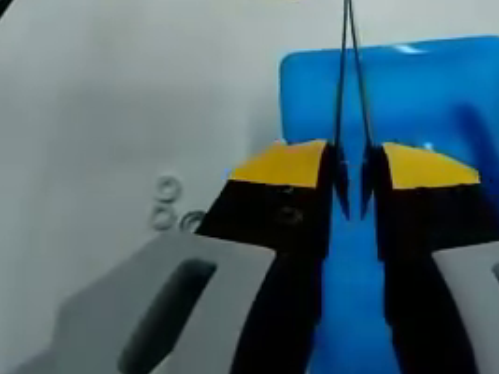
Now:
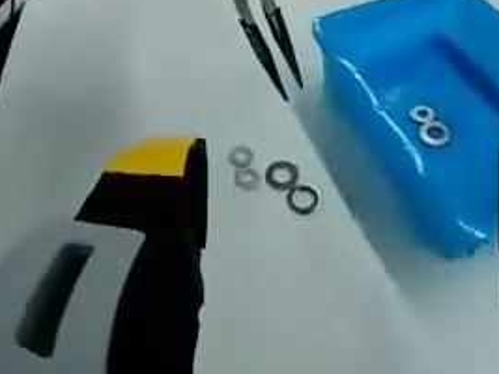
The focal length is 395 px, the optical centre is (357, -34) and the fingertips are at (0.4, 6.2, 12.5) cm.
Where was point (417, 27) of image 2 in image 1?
[442, 89]
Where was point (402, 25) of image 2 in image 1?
[420, 82]
